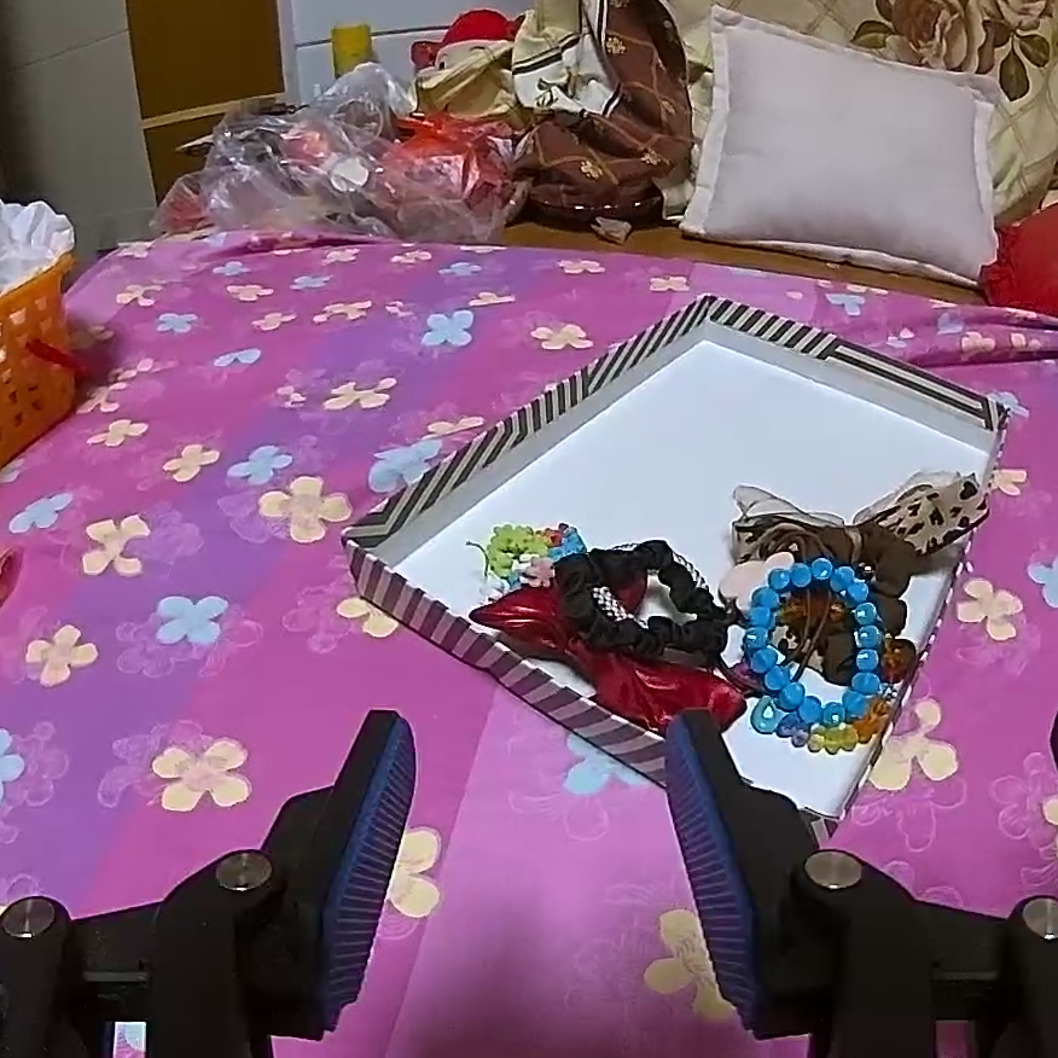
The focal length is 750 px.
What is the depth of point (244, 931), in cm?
6.8
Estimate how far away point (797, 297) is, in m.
0.57
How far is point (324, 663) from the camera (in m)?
0.30
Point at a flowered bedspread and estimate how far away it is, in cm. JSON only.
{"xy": [182, 663], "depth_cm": 30.1}
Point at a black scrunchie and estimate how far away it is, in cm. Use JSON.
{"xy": [699, 635], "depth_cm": 27.6}
